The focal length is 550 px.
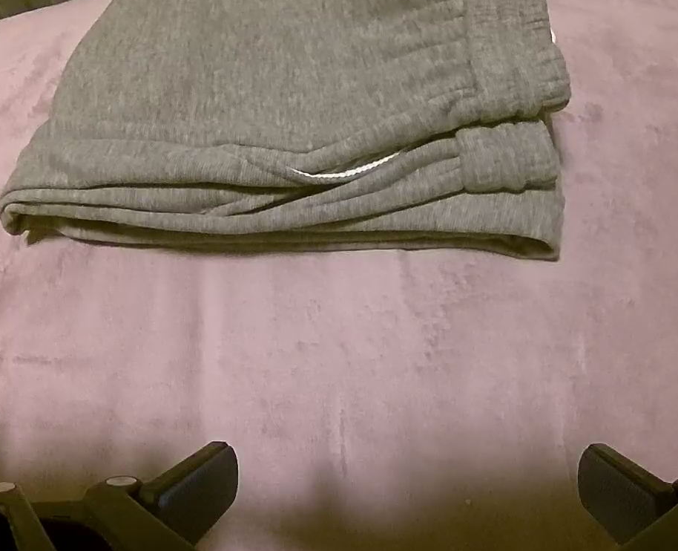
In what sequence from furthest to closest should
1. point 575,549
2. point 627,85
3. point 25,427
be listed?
point 627,85, point 25,427, point 575,549

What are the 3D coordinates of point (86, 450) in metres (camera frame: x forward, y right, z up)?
(0.271, -0.142, -0.092)

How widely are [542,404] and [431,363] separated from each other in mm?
62

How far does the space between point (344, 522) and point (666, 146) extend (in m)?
0.35

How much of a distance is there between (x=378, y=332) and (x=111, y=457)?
16.2 centimetres

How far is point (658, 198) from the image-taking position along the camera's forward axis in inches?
12.98

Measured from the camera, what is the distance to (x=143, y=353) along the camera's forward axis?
0.30 metres

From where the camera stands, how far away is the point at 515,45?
0.30 metres

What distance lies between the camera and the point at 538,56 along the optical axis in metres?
0.28

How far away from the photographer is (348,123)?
302 millimetres

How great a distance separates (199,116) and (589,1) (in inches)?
16.70

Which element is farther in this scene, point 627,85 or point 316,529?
point 627,85

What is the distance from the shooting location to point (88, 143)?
11.91 inches

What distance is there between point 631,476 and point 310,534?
0.589 ft

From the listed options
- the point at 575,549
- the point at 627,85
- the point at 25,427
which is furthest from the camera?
the point at 627,85

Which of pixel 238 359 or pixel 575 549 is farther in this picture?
pixel 238 359

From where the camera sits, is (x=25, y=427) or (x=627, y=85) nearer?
(x=25, y=427)

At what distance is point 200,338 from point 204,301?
24mm

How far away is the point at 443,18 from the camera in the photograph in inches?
13.02

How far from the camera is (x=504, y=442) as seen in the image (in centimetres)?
25.4

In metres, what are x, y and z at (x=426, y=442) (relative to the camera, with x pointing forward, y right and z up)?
(0.259, 0.042, -0.081)

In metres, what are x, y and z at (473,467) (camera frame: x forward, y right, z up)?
(0.249, 0.064, -0.092)

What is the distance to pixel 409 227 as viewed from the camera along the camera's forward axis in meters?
0.30
